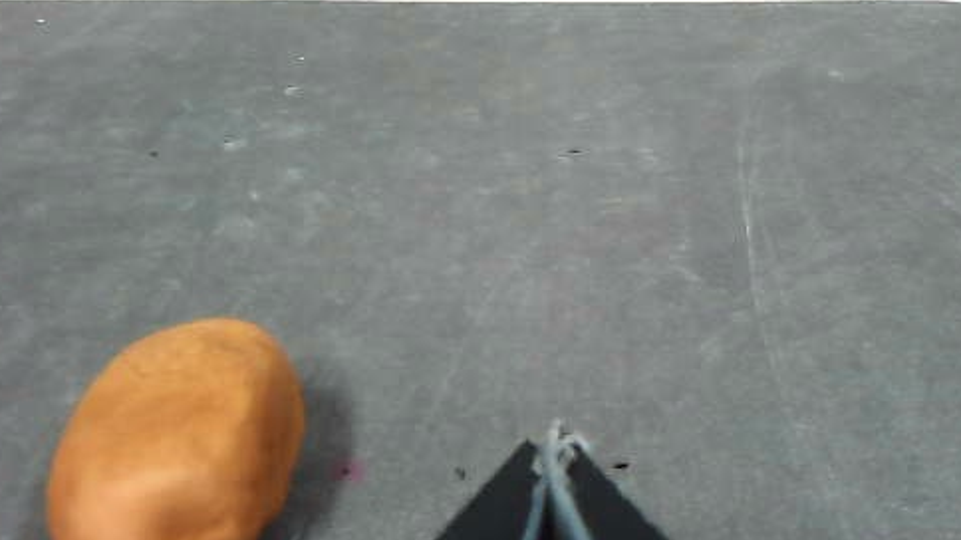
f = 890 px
[request] Determine how far the end effector tips are from the potato. (Unit: cm) Return JSON.
[reply] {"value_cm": 13.5}
